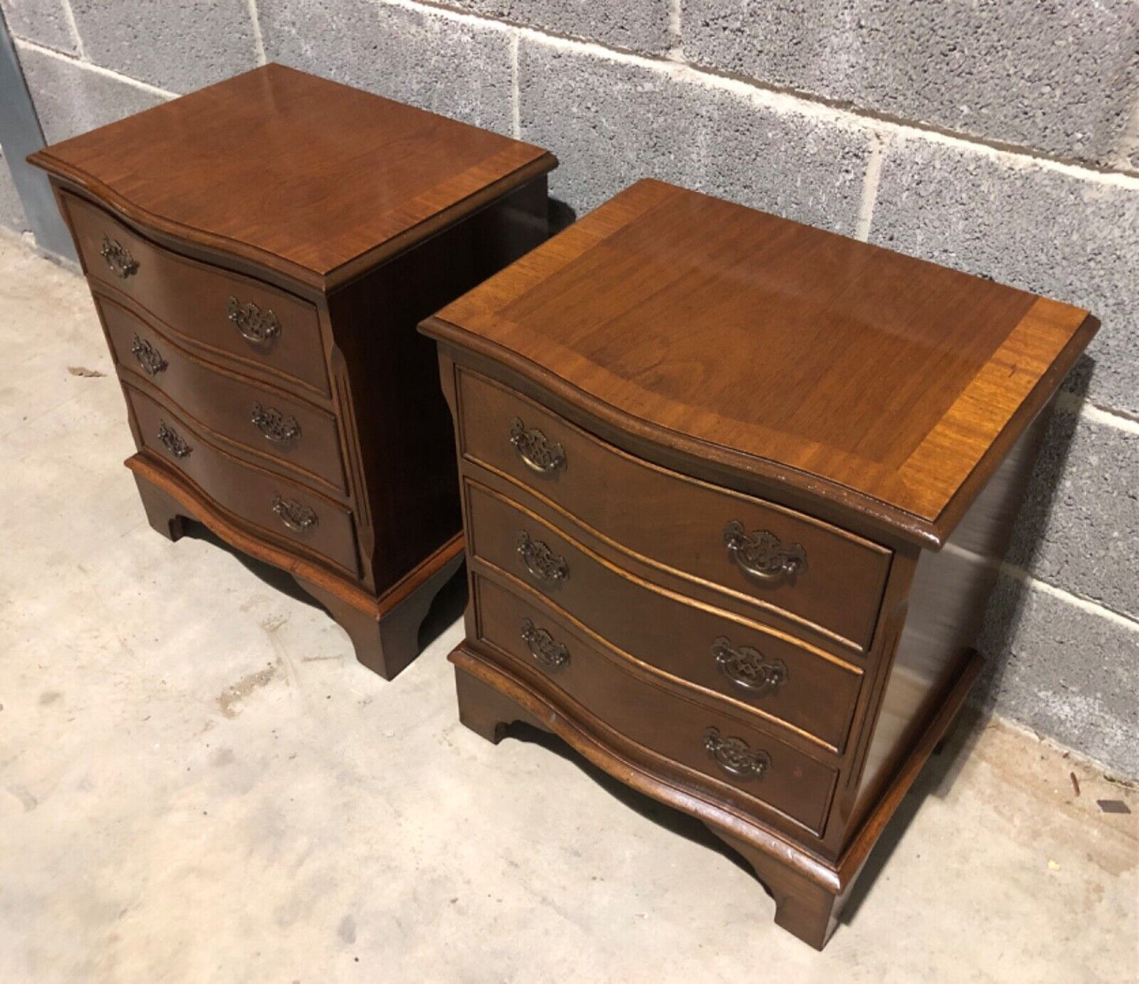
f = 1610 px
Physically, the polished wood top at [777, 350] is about 0.52 meters in length.
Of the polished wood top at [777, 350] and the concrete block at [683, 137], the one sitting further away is the concrete block.
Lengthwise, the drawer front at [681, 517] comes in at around 0.39 meters.
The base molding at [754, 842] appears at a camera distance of 1.54 meters.
